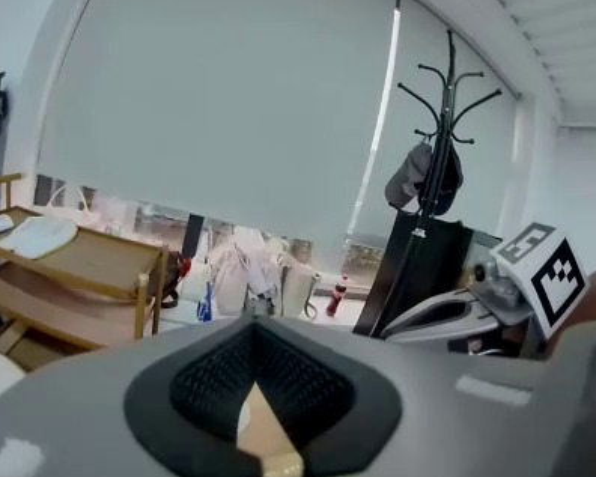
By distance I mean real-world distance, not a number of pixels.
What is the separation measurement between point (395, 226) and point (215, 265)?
904 millimetres

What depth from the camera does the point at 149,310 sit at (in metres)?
0.691

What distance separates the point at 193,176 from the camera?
0.963 meters

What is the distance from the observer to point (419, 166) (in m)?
0.798

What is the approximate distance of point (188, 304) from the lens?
0.941 metres

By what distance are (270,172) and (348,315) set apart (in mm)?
957

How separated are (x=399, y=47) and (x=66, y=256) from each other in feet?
6.330

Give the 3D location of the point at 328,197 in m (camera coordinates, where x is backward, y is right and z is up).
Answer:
(-1.222, 0.169, 0.217)

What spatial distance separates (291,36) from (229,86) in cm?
43.6

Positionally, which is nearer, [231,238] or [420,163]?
[420,163]

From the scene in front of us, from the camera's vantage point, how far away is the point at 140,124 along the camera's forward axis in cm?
80.5

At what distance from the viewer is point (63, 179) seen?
739 mm

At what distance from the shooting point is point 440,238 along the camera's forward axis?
0.864 m

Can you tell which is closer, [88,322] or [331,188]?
[88,322]

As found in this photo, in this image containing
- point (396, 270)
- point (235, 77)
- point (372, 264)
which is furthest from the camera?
point (372, 264)

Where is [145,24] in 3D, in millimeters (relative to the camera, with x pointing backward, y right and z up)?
(-648, -703, 1022)

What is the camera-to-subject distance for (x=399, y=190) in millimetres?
867

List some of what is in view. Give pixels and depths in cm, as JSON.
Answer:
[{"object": "coat rack", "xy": [443, 149], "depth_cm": 74.6}]
